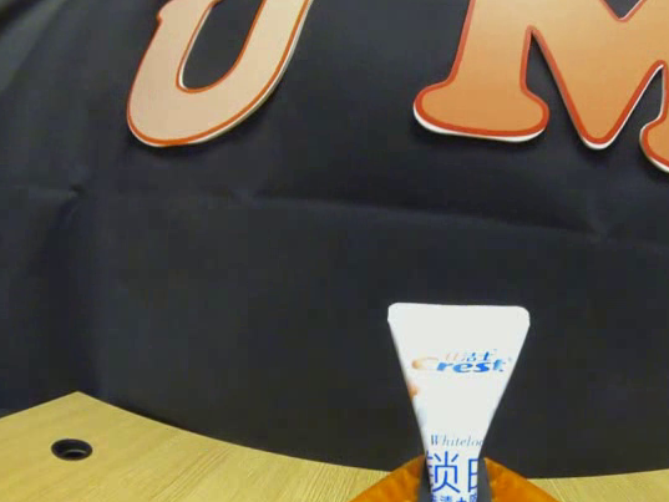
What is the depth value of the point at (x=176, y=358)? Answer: 18.6 inches
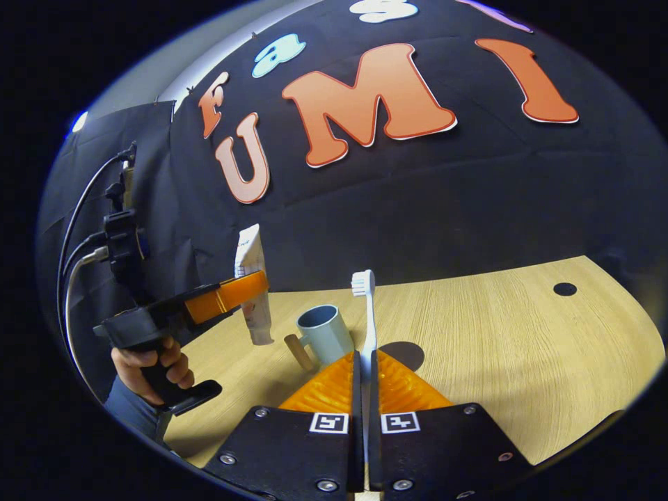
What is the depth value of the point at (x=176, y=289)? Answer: 32.0 inches
